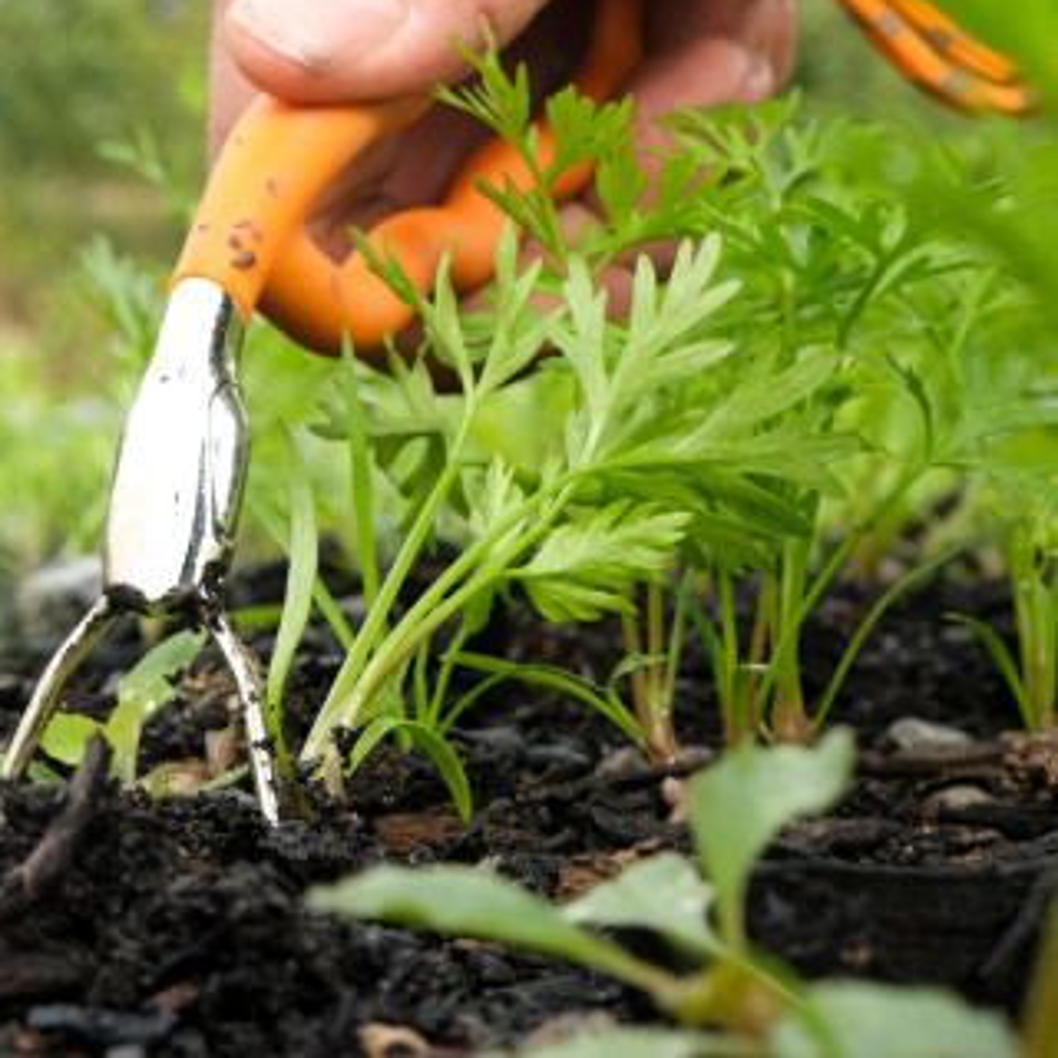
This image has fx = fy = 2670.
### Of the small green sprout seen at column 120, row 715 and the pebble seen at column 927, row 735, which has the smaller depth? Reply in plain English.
Weighing the small green sprout seen at column 120, row 715 against the pebble seen at column 927, row 735 for camera distance, the nearer is the small green sprout.

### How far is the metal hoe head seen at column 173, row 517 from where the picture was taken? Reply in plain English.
In this image, the depth of the metal hoe head seen at column 173, row 517 is roughly 36.0 cm.

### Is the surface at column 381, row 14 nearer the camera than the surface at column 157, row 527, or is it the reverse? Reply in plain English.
Comparing the surface at column 381, row 14 and the surface at column 157, row 527, the smaller distance from the camera belongs to the surface at column 157, row 527.

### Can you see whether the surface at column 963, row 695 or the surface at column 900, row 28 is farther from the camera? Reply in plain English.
For the surface at column 963, row 695 versus the surface at column 900, row 28, the deeper object is the surface at column 900, row 28.

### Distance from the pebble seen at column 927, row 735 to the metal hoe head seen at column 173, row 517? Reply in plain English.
The distance separating the metal hoe head seen at column 173, row 517 and the pebble seen at column 927, row 735 is roughly 16.0 cm.

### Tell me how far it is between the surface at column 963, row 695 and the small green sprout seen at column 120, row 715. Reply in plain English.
The real-world distance between the surface at column 963, row 695 and the small green sprout seen at column 120, row 715 is approximately 19.4 cm.

